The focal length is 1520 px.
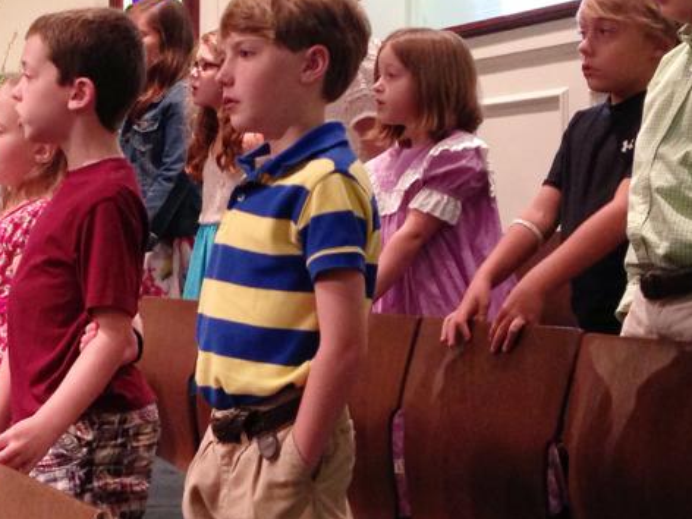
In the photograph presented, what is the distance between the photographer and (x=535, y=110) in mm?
4724

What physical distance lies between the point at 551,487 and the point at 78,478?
80 centimetres

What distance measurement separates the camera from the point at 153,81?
409 cm

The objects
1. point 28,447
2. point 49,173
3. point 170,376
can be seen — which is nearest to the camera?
point 28,447

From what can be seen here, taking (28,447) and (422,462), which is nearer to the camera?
(28,447)

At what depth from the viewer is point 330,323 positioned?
205 centimetres

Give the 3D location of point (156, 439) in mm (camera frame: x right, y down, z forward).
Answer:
(-315, 298, 2508)

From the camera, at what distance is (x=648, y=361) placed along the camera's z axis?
2373mm

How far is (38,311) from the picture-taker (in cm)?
238

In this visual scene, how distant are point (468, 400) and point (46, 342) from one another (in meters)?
0.82

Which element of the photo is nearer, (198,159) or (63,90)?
(63,90)

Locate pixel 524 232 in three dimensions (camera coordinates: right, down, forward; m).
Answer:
(0.35, -0.05, 3.02)

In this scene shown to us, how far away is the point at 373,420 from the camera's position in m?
3.05

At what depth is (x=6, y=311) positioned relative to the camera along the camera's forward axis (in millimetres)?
2665

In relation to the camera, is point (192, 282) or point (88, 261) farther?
point (192, 282)

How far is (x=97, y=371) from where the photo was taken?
226cm

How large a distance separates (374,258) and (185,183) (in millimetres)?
2001

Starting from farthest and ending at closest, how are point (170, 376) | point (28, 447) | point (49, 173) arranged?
point (170, 376)
point (49, 173)
point (28, 447)

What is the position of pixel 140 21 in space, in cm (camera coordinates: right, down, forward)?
(-55, -64, 406)

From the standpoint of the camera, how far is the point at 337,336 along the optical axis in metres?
2.05

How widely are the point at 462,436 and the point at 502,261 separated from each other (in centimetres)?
38

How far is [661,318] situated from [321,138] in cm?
66

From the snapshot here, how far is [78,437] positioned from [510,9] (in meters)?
3.86
